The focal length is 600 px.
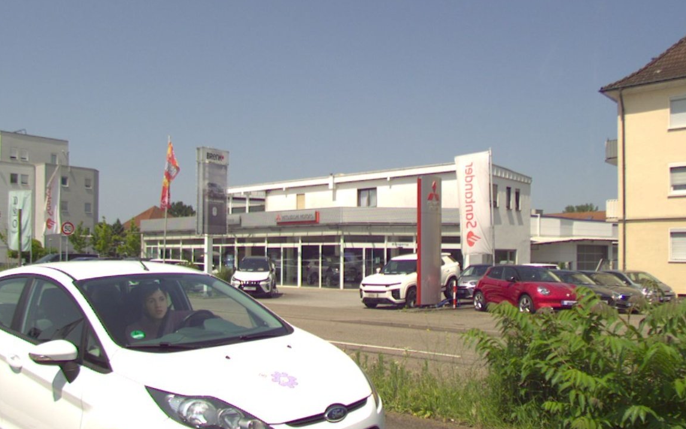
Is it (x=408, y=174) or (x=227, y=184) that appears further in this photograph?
(x=408, y=174)

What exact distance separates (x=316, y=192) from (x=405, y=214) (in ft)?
30.5

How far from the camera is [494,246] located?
2374 cm

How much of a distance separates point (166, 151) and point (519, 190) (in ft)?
71.8

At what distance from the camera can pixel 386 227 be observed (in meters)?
31.6

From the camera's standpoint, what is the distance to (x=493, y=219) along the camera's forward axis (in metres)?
23.9

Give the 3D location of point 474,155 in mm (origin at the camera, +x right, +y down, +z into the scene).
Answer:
(5275, -2279, 24497)

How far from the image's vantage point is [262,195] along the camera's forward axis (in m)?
45.4

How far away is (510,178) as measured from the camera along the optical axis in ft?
121

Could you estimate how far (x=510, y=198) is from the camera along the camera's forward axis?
3692cm

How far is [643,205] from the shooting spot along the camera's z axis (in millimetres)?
27577

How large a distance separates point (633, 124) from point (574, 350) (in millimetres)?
19876

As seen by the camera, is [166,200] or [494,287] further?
[166,200]

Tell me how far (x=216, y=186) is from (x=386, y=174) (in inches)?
497

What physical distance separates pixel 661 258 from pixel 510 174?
447 inches

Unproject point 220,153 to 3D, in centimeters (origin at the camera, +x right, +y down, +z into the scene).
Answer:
(-556, -266, 2694)

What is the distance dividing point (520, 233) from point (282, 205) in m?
16.0

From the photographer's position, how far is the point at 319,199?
39.8 metres

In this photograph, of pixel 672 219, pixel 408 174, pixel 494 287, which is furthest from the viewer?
pixel 408 174

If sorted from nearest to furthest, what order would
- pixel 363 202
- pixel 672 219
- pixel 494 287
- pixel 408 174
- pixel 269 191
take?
pixel 494 287
pixel 672 219
pixel 408 174
pixel 363 202
pixel 269 191

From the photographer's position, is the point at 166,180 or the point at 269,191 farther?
the point at 269,191

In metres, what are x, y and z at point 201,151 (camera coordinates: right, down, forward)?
(-6.22, -2.67, 26.05)

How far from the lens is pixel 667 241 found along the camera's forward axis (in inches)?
1059
